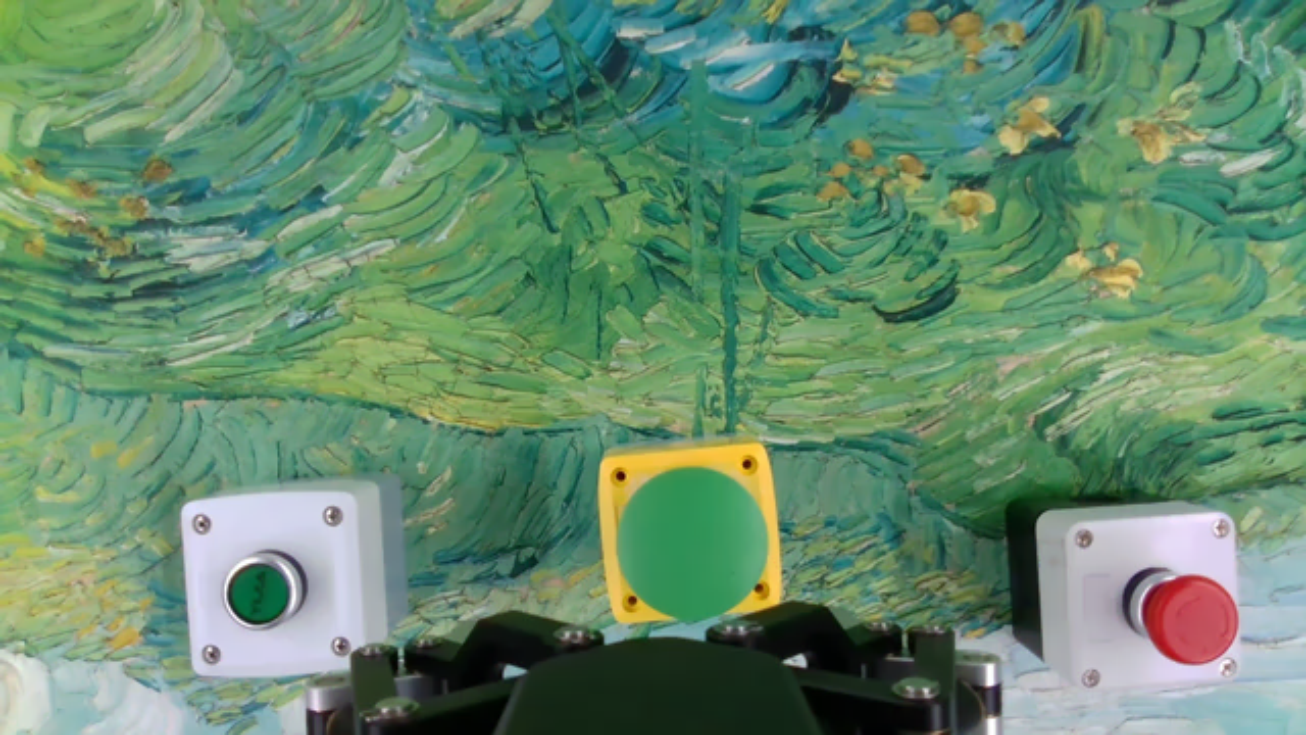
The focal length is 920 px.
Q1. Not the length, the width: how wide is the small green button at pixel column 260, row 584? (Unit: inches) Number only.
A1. 0.9

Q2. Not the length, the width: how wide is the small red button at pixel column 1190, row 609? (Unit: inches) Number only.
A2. 1.4

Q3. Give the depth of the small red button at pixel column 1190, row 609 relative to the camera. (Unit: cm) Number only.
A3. 35.6

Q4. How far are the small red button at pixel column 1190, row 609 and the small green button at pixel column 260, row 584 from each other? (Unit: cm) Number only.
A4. 36.2

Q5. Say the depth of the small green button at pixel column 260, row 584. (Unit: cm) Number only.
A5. 36.5

